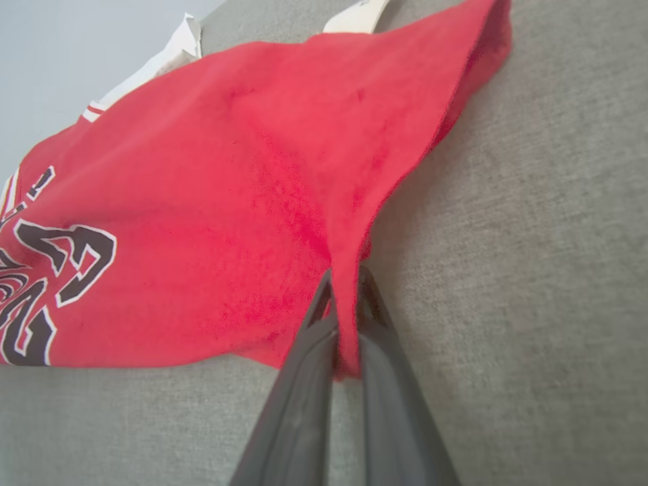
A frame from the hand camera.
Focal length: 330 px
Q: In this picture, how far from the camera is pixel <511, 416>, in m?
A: 0.070 m.
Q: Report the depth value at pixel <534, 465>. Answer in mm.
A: 63 mm.
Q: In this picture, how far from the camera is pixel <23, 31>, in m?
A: 0.546 m.
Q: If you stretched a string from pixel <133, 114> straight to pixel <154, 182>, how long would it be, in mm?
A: 57 mm.
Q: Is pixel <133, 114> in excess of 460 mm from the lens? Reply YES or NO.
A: NO.
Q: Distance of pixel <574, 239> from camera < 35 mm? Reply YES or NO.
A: NO.
